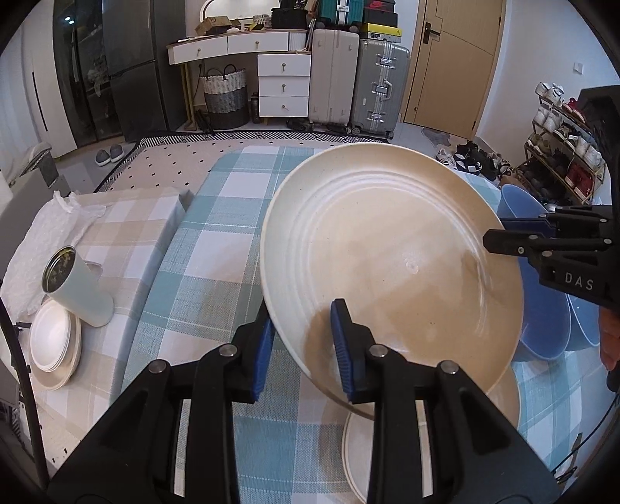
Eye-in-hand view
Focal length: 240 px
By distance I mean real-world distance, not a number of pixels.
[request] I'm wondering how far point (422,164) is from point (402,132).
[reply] About 191.6 cm
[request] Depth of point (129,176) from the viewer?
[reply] About 117.1 cm
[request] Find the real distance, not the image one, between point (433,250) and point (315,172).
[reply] About 10.5 cm
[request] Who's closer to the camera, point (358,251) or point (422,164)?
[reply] Point (358,251)
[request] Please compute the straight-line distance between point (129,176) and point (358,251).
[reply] About 158.4 cm
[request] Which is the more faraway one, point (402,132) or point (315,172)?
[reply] Point (402,132)
